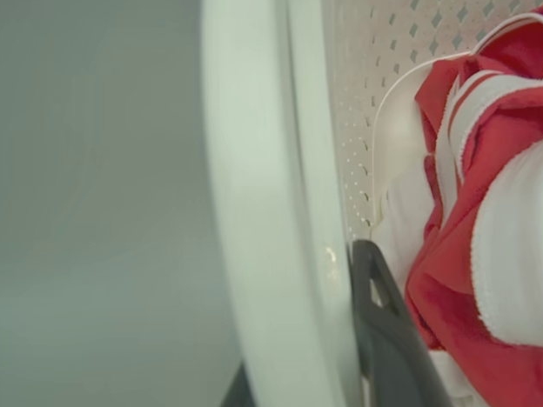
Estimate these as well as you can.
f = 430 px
distance from camera to point column 137, row 237?
[A] 0.48 m
[B] 0.23 m
Answer: B
i need the depth for point column 61, row 98
[A] 0.25 m
[B] 0.13 m
Answer: A
What's the length of the vector from point column 211, row 380 to point column 177, row 116?
[A] 0.08 m
[B] 0.14 m
[C] 0.25 m
Answer: B
How far off is point column 440, row 13 from whoever took this picture?
[A] 0.17 m
[B] 0.08 m
[C] 0.36 m
[D] 0.77 m
Answer: A
